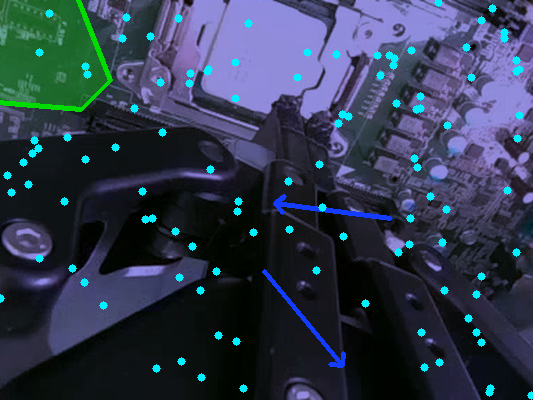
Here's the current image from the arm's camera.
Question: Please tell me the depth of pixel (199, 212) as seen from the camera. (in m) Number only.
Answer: 0.108

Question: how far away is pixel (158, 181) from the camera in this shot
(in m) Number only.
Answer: 0.097

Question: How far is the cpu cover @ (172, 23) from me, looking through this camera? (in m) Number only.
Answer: 0.207

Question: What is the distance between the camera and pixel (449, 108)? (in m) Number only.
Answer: 0.232

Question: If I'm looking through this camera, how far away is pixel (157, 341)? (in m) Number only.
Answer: 0.071

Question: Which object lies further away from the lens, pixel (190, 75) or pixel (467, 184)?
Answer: pixel (467, 184)

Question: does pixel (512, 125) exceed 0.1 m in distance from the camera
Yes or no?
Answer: Yes.

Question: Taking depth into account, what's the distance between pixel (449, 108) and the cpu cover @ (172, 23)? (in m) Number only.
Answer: 0.119

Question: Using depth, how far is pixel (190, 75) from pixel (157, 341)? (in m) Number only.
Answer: 0.161

